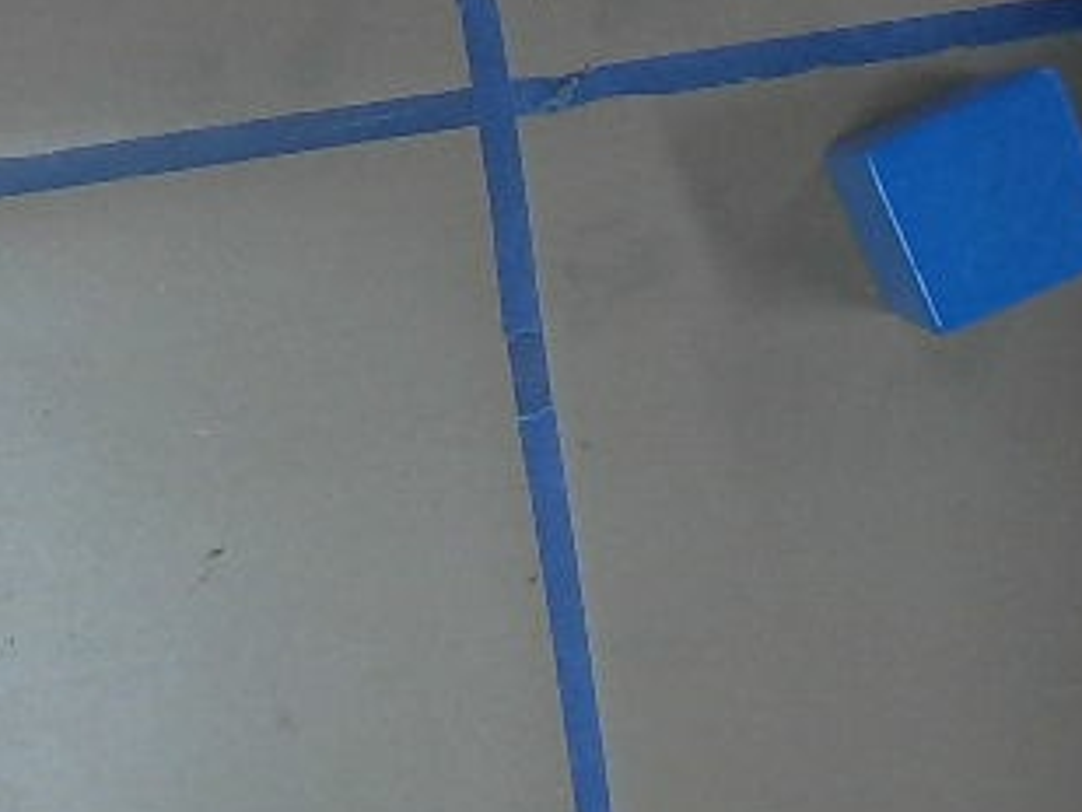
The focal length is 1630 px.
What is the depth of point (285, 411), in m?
0.445
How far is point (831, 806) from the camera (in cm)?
46.7
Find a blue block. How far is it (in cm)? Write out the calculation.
Pixel: (978, 201)
Edge pixels: (939, 107), (1014, 303)
Apparent size = √((1014 − 939)² + (303 − 107)²) = 210 px
Physical size ≈ 5.0 cm
Depth = focal length × physical size ÷ apparent size = 1630 × 5.0 ÷ 210 = 38.8 cm
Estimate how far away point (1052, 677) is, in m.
0.461
